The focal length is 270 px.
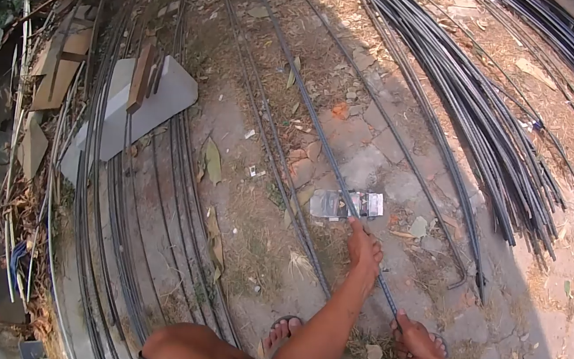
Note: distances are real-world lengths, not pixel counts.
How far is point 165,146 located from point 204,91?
0.795ft

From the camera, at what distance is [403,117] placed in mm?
710

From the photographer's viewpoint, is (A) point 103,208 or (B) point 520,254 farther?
(A) point 103,208

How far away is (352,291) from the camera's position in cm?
44.4

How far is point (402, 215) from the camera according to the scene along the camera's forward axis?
620 millimetres

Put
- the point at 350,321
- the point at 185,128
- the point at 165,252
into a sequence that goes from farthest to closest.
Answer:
the point at 185,128 > the point at 165,252 > the point at 350,321

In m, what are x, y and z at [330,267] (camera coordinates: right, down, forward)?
(0.103, 0.219, 0.644)

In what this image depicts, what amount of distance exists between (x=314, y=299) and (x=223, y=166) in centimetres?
47.5

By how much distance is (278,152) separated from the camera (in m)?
0.768

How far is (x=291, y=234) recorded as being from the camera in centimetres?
69.7

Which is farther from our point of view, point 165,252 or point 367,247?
point 165,252

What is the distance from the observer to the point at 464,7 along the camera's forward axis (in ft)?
2.477

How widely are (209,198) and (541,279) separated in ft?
3.280

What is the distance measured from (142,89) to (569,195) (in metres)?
1.360

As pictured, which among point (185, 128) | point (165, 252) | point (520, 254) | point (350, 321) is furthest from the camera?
point (185, 128)

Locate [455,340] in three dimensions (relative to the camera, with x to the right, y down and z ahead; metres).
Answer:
(0.387, 0.391, 0.470)

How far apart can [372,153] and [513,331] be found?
0.630m

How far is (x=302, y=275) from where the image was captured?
0.656 metres

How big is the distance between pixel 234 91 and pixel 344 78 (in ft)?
1.244

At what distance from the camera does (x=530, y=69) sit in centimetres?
59.6

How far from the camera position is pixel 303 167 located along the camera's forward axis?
0.741 m

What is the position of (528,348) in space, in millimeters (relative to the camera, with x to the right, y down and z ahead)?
(600, 447, 379)

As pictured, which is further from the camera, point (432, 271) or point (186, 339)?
point (432, 271)
